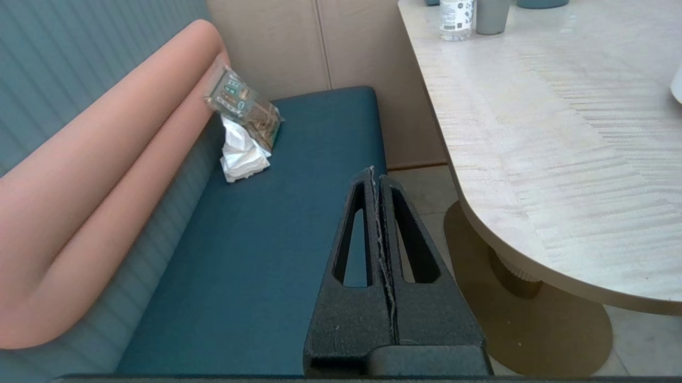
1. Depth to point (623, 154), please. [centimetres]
40.8
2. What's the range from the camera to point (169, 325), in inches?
28.2
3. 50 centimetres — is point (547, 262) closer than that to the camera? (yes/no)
Yes.
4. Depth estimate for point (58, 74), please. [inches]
23.8
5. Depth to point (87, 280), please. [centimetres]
58.4
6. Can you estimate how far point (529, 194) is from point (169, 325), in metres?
0.713
